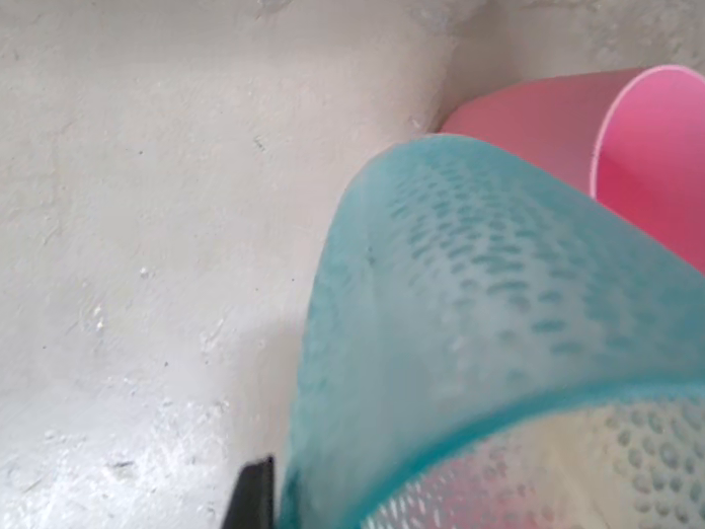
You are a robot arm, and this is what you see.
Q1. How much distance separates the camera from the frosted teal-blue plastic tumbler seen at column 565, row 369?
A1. 7.0 centimetres

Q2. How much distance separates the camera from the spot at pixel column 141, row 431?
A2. 27.6 centimetres

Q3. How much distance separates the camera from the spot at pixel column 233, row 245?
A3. 28.0 centimetres

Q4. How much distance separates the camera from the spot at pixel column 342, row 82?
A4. 29.1 centimetres

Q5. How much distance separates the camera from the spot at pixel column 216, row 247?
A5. 27.6 centimetres

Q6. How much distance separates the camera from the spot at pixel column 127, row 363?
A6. 26.8 centimetres

